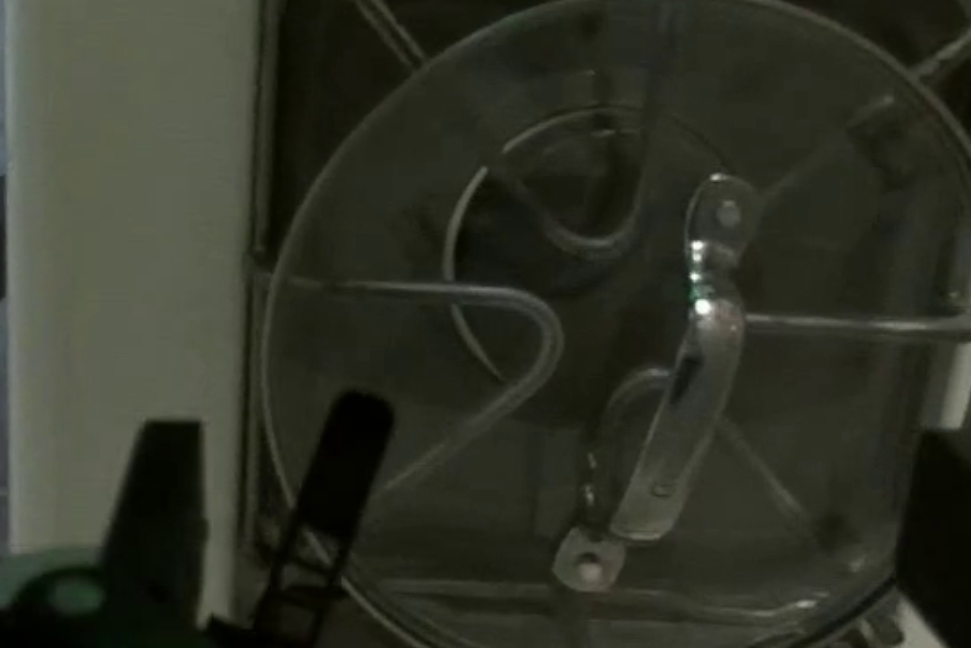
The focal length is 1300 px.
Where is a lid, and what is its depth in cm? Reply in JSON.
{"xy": [650, 264], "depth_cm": 36.4}
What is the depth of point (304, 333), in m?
0.396
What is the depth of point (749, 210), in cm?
33.0
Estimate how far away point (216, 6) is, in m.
0.374
